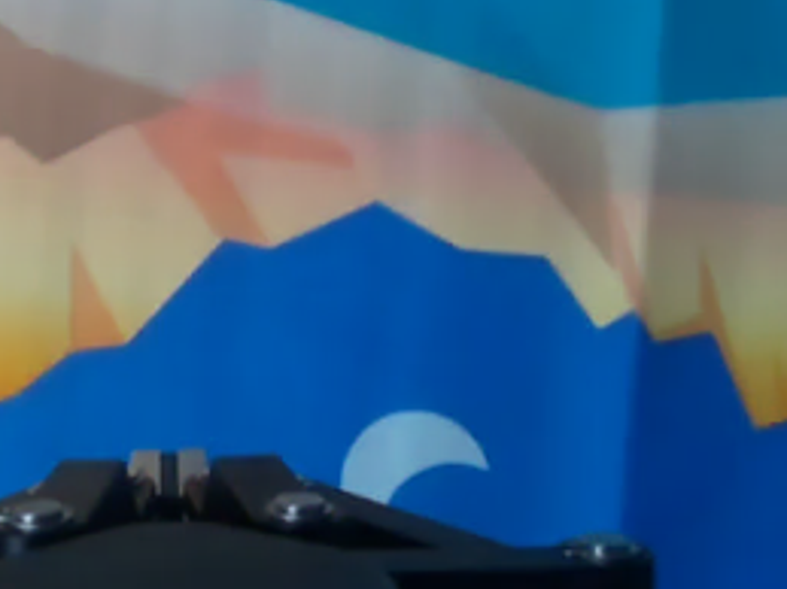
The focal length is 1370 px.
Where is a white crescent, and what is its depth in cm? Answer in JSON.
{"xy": [411, 441], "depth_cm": 33.8}
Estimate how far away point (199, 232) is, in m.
0.339
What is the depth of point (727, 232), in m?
0.337
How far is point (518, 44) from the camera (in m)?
0.337
